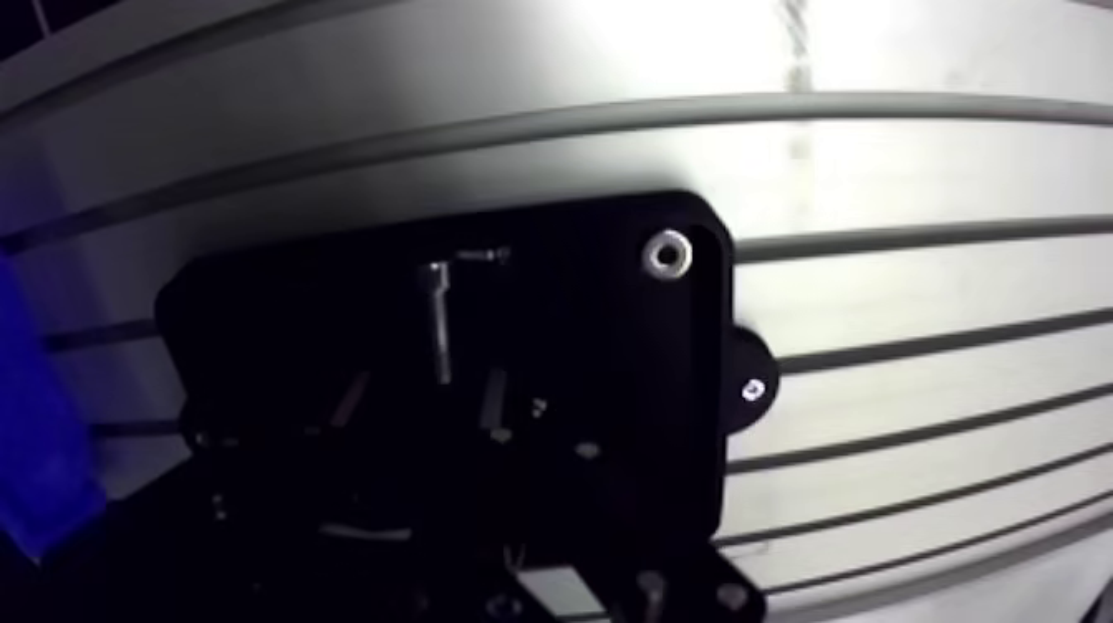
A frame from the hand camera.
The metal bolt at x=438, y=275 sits 0.196 m from the camera.
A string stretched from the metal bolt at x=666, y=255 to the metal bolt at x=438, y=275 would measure 0.075 m.
